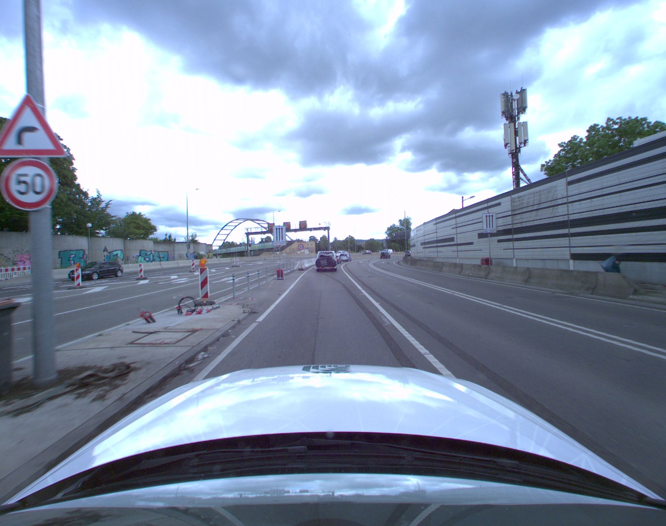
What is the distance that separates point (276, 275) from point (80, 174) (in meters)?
19.9

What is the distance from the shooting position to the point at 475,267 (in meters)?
19.7

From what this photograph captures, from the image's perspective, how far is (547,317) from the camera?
724 centimetres

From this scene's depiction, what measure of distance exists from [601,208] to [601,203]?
200mm

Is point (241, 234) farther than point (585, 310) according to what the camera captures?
Yes

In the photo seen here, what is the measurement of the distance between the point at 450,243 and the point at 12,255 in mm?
39705

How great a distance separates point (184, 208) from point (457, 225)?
122ft

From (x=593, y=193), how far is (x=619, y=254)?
8.63 ft

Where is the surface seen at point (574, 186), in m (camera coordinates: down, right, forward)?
(-3.37, 10.60, 13.27)

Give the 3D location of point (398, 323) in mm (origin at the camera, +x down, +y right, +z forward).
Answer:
(1347, 1478, 6823)

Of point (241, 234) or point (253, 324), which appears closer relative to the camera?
point (253, 324)

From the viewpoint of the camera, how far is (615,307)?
8.40 m

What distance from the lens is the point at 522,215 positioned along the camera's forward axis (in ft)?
55.0

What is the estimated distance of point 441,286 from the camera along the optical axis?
14072 mm

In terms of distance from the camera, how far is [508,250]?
18274 mm

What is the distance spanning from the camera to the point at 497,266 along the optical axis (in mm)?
17233

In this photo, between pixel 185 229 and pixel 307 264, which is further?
pixel 185 229

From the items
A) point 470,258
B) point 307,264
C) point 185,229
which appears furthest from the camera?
point 185,229

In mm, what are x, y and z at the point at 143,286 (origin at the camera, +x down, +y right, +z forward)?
(1352, -11248, 16955)

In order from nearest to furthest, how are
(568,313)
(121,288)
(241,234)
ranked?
(568,313) → (121,288) → (241,234)

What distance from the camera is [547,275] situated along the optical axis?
13448 millimetres

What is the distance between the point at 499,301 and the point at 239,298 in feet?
29.3

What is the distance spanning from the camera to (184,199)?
42.5m
